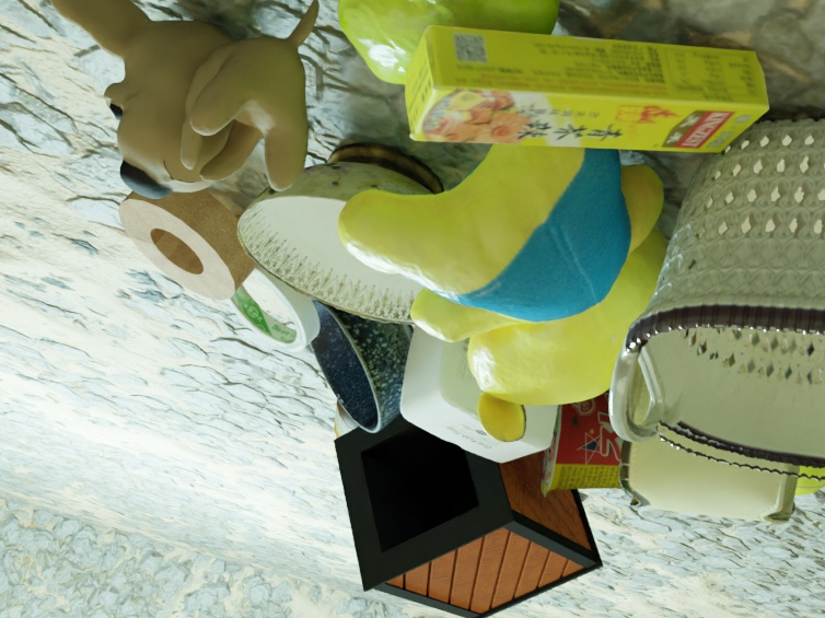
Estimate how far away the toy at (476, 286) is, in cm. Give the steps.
Endpoints: (340, 241), (661, 241)
Physical size ≈ 16.7 cm
Apparent size = 661 - 340 = 321 px
Focal length ≈ 1000 px
Distance from the camera = focal length · physical size / apparent size = 1000 · 16.7 / 321 = 52.0 cm
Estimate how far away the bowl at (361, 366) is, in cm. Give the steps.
Endpoints: (314, 300), (378, 431)
Physical size ≈ 11.1 cm
Apparent size = √((378 - 314)² + (431 - 300)²) = 146 px
Distance from the camera = focal length · physical size / apparent size = 1000 · 11.1 / 146 = 76.0 cm
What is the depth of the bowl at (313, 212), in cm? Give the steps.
Endpoints: (237, 229), (420, 286)
Physical size ≈ 11.2 cm
Apparent size = √((420 - 237)² + (286 - 229)²) = 192 px
Distance from the camera = focal length · physical size / apparent size = 1000 · 11.2 / 192 = 58.3 cm
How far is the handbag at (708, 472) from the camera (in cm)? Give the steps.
Endpoints: (621, 461), (795, 492)
Physical size ≈ 12.4 cm
Apparent size = √((795 - 621)² + (492 - 461)²) = 177 px
Distance from the camera = focal length · physical size / apparent size = 1000 · 12.4 / 177 = 70.1 cm
